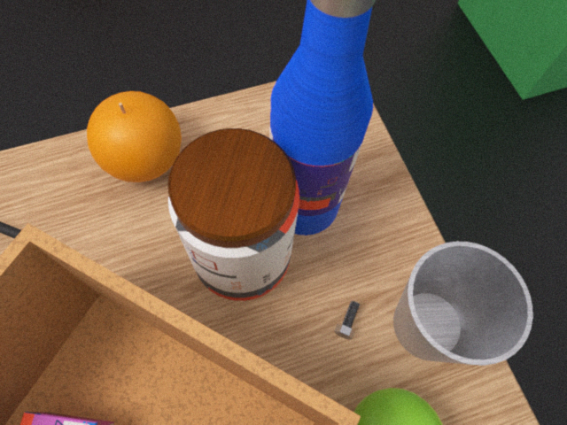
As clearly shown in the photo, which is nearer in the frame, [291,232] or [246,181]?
[246,181]

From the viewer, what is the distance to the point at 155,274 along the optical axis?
1.206ft

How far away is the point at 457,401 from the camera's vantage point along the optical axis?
0.337 m

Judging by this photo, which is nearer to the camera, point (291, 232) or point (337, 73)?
point (337, 73)

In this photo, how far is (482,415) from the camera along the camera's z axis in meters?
0.334

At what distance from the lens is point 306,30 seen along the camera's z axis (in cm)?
21.6

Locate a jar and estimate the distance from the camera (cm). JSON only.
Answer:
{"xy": [235, 211], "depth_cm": 25.2}

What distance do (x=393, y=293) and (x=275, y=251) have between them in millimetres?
134

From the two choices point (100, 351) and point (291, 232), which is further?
point (100, 351)

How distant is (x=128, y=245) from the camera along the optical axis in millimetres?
376

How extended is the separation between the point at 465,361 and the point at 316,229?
15.2 cm

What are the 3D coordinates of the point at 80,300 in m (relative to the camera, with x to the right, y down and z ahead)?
(-0.145, 0.063, 0.332)

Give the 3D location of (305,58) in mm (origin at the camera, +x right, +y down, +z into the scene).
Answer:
(11, -75, 229)

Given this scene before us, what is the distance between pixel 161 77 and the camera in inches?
57.82

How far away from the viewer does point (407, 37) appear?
5.169 feet

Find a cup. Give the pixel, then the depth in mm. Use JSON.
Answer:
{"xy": [463, 306], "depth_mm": 349}

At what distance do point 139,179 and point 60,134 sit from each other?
115.6 centimetres

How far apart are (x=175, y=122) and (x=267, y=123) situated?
0.301ft

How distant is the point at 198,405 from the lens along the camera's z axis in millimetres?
327
